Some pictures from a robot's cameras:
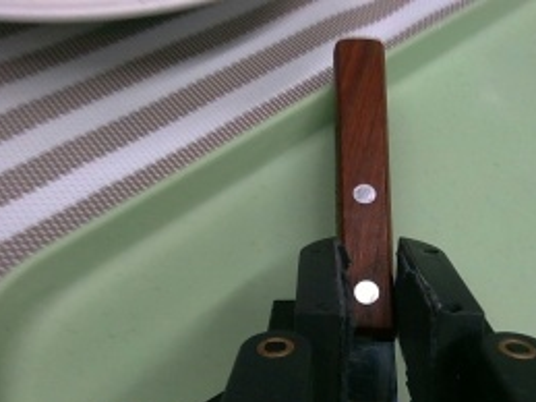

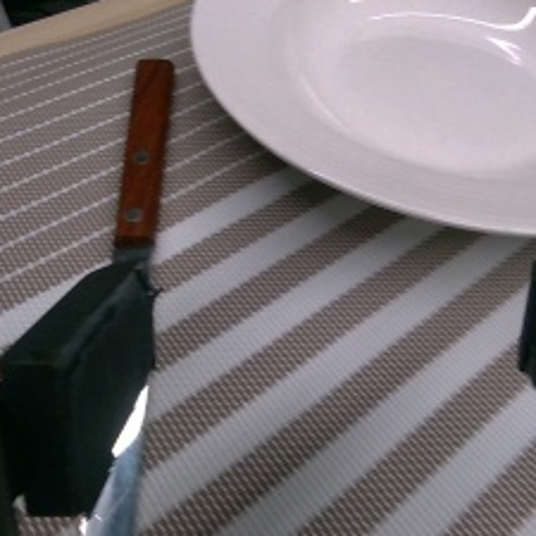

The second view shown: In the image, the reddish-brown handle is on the left.
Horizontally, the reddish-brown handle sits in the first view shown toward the right.
